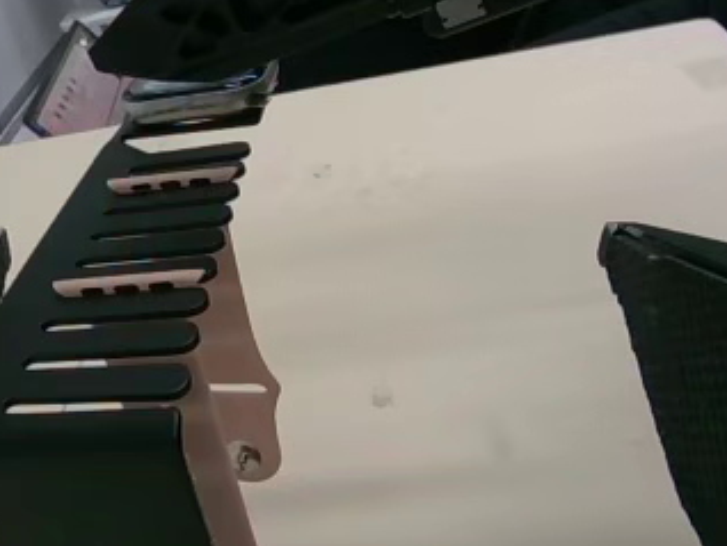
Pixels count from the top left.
Input: Estimate the camera's range to pixel (696, 78). Roughly is fine.
Output: 60 cm
Input: Find the distance between pixel (652, 391) and the camera. Roughly is fine.
Output: 10 cm
Input: Please verify whether the lens is less than 9 cm from pixel (147, 46). (yes/no)
Output: no
Input: Camera-wise, pixel (56, 65) or pixel (113, 398), which is closer?
Output: pixel (113, 398)
Input: Estimate depth: pixel (684, 485). Roughly is fine.
Output: 10 cm
